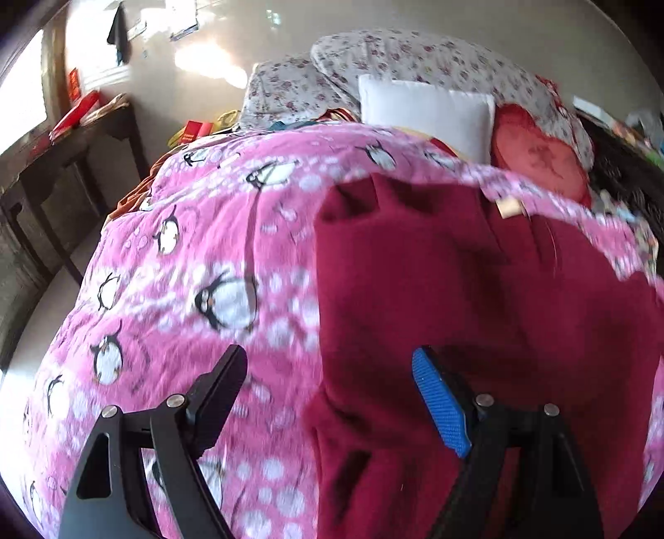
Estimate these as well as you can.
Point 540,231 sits 19.1 centimetres from the camera.
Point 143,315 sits 16.6 centimetres from the camera.
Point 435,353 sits 10.3 centimetres from the camera.
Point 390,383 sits 12.4 centimetres from the camera.
